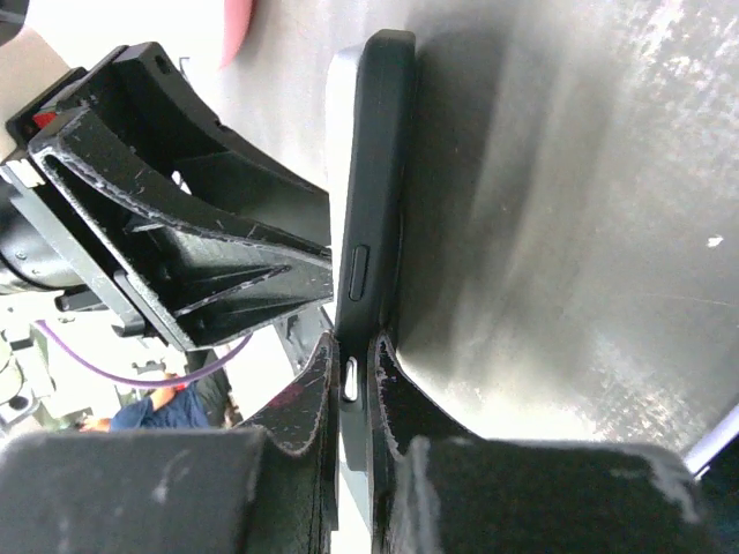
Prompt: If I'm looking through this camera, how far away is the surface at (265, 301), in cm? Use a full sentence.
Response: Along the camera's viewing axis, the surface at (265, 301) is 19.6 cm out.

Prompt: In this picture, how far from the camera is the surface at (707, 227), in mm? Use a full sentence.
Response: The range from the camera to the surface at (707, 227) is 91 mm.

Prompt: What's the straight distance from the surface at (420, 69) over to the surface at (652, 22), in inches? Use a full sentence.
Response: From the surface at (420, 69) to the surface at (652, 22) it is 3.2 in.

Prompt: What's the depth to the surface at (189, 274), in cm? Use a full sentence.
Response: The z-distance from the camera to the surface at (189, 274) is 18.2 cm.

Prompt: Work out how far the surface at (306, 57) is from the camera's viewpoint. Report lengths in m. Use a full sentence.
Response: In this image, the depth of the surface at (306, 57) is roughly 0.240 m.

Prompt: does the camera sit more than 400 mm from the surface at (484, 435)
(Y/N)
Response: N.

